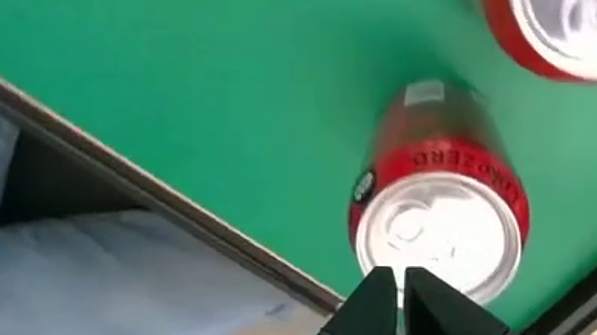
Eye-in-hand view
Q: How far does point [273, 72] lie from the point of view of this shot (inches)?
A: 11.1 in.
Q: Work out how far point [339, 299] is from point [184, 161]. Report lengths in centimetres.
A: 13.5 cm.
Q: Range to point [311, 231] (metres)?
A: 0.317 m.
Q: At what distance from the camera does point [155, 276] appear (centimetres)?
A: 59.9 cm.
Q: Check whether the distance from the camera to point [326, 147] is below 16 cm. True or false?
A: False.
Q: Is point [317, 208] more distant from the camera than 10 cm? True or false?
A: True.
